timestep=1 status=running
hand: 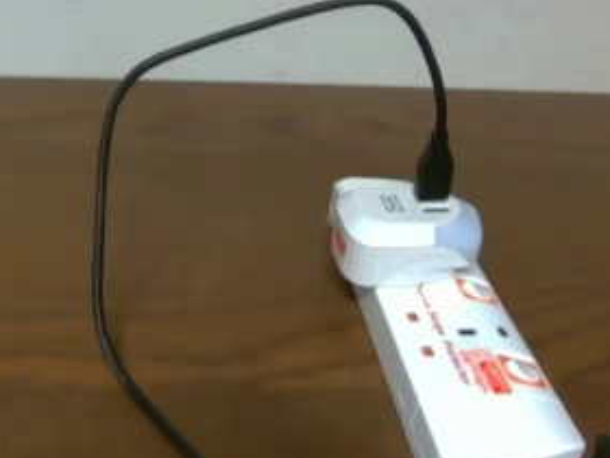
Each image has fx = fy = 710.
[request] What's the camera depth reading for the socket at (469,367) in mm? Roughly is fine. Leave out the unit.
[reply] 308
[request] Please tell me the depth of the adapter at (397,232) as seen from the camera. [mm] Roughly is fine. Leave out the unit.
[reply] 345
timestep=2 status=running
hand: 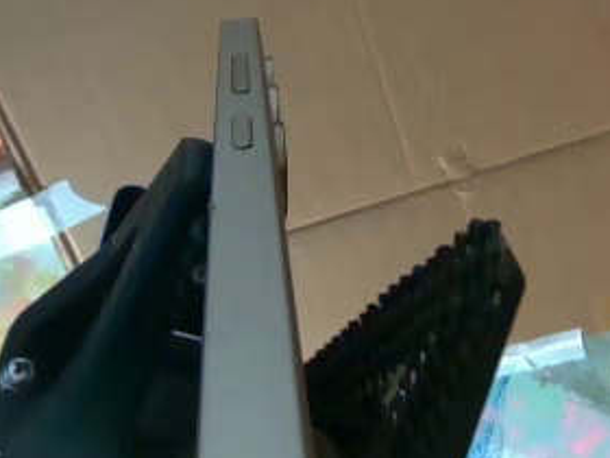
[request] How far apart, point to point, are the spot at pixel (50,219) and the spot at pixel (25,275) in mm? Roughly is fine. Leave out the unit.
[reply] 77
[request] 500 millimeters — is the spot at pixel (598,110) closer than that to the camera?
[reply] No.
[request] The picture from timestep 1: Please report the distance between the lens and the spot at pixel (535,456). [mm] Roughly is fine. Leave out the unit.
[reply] 275
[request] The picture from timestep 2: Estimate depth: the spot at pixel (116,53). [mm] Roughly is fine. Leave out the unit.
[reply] 667
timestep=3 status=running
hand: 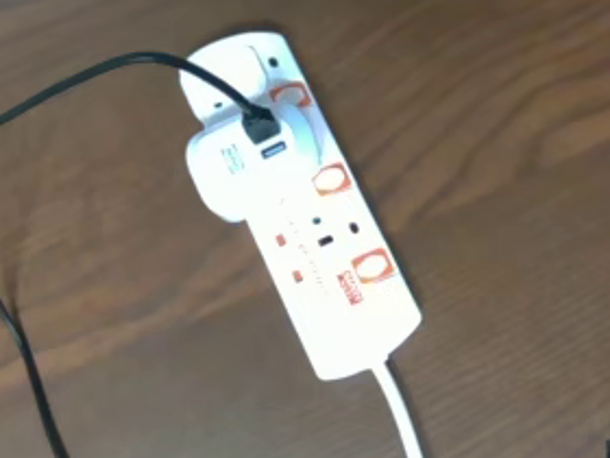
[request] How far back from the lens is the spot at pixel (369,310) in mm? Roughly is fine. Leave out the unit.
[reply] 386
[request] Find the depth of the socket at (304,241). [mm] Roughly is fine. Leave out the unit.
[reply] 396
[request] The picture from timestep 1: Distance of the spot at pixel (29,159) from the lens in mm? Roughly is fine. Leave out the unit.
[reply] 455
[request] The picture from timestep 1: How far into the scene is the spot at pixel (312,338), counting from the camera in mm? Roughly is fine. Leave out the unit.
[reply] 343
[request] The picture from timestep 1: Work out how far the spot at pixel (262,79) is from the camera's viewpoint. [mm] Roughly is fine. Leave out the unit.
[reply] 604
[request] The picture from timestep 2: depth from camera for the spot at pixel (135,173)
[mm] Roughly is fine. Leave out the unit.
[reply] 711
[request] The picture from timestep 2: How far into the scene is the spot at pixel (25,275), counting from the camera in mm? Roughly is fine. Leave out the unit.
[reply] 751
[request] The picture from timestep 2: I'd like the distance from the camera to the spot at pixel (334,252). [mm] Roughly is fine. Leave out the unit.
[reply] 749
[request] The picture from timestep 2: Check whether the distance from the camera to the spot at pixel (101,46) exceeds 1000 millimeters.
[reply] No.
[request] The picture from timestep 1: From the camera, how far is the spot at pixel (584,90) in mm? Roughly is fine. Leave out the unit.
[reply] 653
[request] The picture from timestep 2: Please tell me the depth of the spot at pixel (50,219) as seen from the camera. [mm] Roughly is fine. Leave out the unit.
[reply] 726
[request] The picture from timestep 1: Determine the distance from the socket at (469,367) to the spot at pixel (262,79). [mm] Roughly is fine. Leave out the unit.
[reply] 366
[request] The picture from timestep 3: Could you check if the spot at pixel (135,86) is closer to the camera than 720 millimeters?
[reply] Yes.
